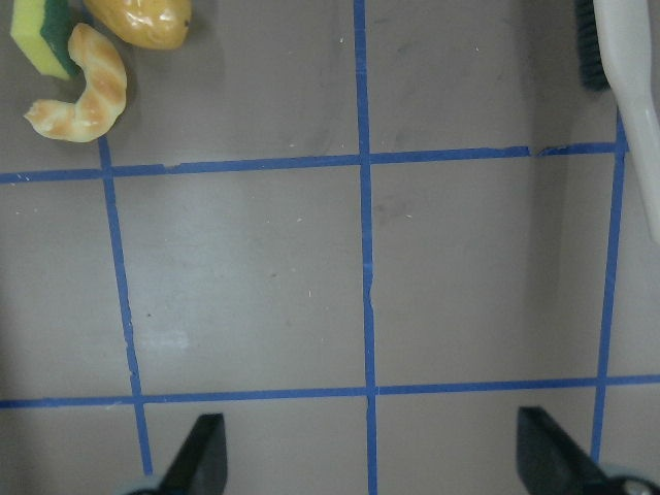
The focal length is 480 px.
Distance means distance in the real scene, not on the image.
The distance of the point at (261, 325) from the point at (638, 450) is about 425 mm.
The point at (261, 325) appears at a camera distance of 485 mm.
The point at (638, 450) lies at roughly 510 mm from the camera.
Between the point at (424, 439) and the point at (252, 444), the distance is 184 mm.
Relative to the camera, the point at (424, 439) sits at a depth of 510 mm.
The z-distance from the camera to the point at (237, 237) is 466 mm.
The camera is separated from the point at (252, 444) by 514 mm.
